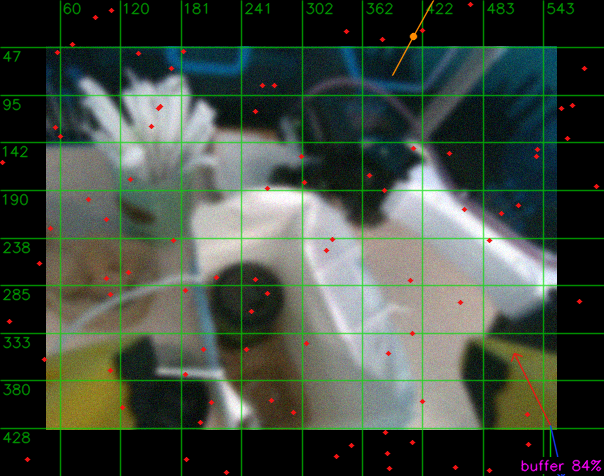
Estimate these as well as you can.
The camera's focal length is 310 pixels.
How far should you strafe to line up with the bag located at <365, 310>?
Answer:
Right 5.3 cm
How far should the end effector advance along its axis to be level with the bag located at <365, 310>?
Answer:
14.8 cm
